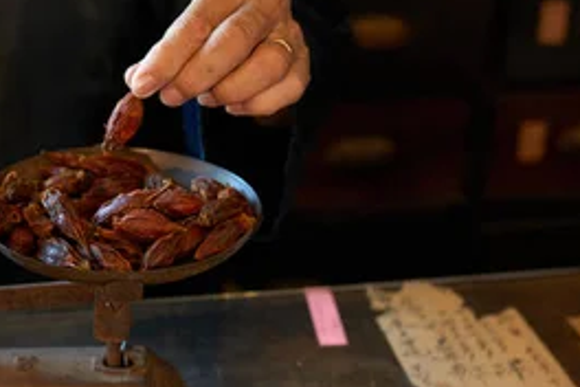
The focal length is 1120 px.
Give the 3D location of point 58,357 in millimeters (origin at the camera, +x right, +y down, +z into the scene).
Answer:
(-246, 174, 1171)

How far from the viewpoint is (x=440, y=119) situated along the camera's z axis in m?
2.52

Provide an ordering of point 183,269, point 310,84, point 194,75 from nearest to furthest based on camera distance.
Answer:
point 183,269
point 194,75
point 310,84

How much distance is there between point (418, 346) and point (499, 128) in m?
1.23

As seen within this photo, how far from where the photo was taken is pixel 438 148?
2552 millimetres

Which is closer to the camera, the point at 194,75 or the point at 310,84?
the point at 194,75

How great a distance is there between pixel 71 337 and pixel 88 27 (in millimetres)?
501

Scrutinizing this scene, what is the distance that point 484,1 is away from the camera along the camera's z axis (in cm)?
243

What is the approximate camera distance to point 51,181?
1.13m

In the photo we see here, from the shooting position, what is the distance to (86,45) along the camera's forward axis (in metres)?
1.64

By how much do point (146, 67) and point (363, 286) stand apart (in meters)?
0.54

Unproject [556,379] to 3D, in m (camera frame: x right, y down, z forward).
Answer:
(0.32, 0.22, 1.37)

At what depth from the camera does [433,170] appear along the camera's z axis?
2.57m

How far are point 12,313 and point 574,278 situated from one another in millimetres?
762

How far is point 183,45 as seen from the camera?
118 centimetres

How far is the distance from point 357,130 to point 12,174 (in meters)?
1.40

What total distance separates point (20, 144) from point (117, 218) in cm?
60

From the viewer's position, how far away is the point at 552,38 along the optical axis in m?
2.50

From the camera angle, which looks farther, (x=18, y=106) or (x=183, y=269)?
(x=18, y=106)

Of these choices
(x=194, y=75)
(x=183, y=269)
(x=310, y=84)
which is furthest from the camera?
(x=310, y=84)

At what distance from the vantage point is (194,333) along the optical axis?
1.41 meters

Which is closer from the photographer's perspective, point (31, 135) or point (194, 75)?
point (194, 75)

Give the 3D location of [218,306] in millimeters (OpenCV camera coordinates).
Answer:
(-94, 149, 1469)
